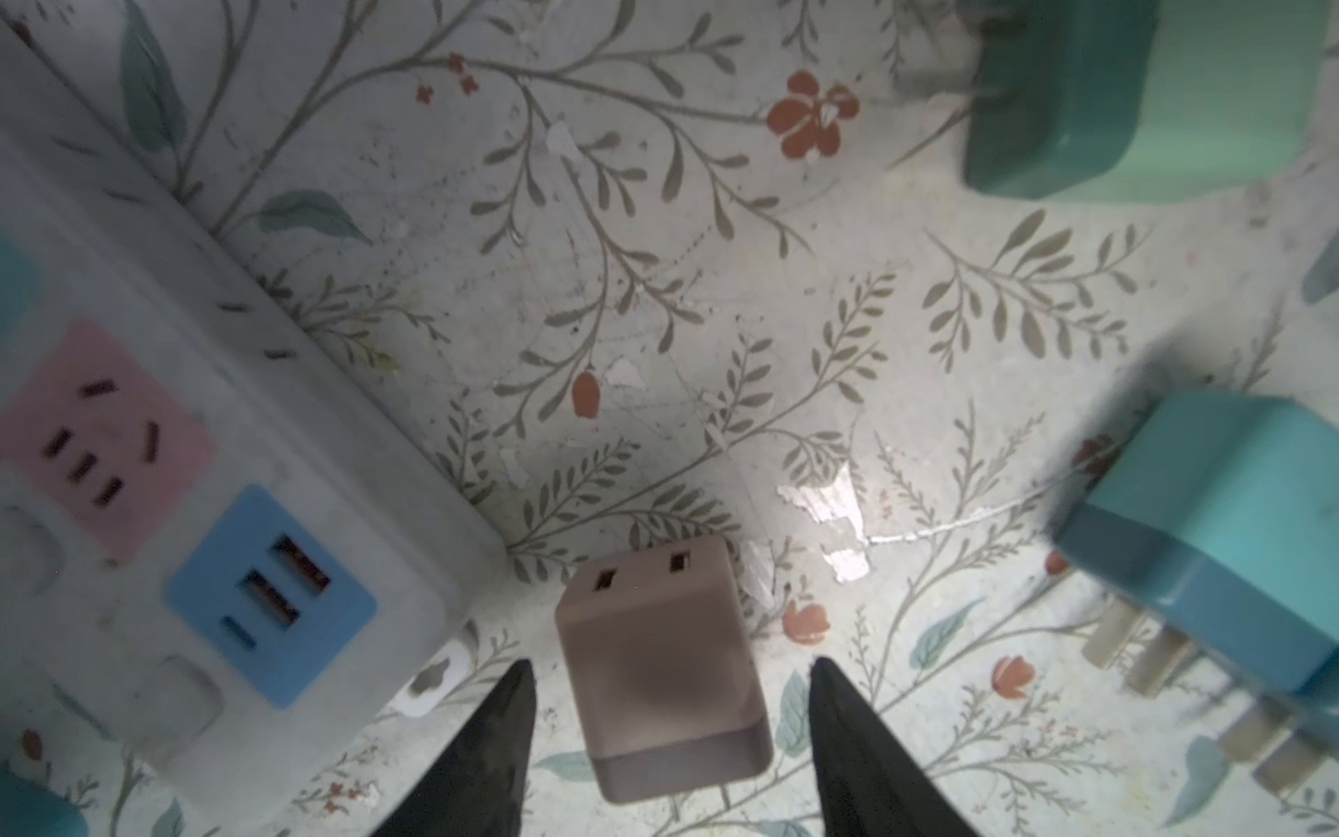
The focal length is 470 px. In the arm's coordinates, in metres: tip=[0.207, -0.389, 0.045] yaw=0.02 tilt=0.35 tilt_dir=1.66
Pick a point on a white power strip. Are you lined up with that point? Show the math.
White power strip: at (248, 562)
Going straight down, the gripper lands at: (667, 669)
Error right in the image ≈ -0.084 m
Error up in the image ≈ 0.024 m
Image right, in the arm's axes = (cos(yaw), sin(yaw)) = (cos(0.02), sin(0.02)) = (1.000, 0.020)
Image up, in the arm's axes = (-sin(yaw), cos(yaw)) = (-0.020, 1.000)
Move = error right × image right + error up × image up = -0.084 × (1.000, 0.020) + 0.024 × (-0.020, 1.000) = (-0.084, 0.022) m
Goal = tip + move = (0.207, -0.389) + (-0.084, 0.022) = (0.123, -0.367) m
Distance to move = √((-0.084)² + 0.022²) = 0.087 m
Lined up (within 0.02 m)? 0.087 ≥ 0.02, so no
